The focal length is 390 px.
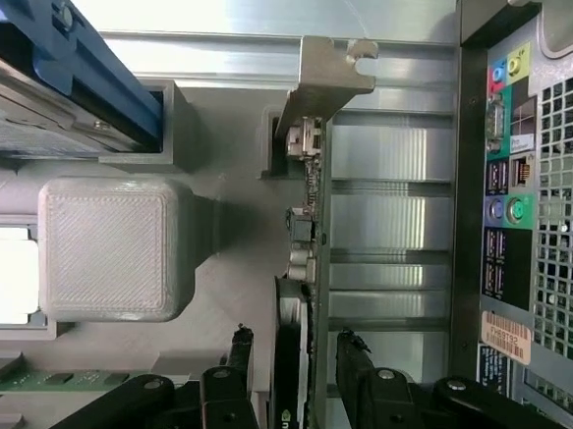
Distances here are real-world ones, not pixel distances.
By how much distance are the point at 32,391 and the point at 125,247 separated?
0.533 ft

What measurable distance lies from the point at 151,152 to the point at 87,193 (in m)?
0.106

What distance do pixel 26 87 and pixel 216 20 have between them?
154 millimetres

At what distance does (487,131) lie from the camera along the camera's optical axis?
203 mm

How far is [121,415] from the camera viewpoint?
0.081m

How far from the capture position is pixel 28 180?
0.665 ft

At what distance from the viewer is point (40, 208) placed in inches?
2.88

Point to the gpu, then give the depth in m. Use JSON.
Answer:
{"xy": [311, 220], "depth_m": 0.145}

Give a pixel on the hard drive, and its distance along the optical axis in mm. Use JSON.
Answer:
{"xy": [24, 92], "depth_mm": 91}

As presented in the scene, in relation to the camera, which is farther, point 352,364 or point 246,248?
point 246,248

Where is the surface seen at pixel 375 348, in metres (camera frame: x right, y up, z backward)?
(0.052, -0.079, -0.225)

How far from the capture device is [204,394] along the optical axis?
3.58 inches

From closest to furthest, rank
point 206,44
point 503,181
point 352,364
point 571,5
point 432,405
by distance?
point 432,405 → point 352,364 → point 571,5 → point 503,181 → point 206,44

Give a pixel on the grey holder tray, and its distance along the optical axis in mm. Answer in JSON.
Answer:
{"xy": [230, 181], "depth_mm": 213}

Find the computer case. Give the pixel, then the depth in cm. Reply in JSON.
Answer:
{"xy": [514, 230], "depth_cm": 18.5}

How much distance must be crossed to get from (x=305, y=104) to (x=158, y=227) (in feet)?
0.205

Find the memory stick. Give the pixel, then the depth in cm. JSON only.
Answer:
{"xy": [33, 379], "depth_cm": 19.2}

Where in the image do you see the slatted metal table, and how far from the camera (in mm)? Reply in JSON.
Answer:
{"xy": [387, 172], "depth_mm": 225}

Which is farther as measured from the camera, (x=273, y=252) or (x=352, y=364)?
(x=273, y=252)

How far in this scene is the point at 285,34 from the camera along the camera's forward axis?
221 mm

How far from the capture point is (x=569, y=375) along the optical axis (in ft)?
0.495

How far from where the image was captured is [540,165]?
170 millimetres

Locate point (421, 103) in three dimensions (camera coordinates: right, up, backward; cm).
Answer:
(7.8, 6.4, -22.6)
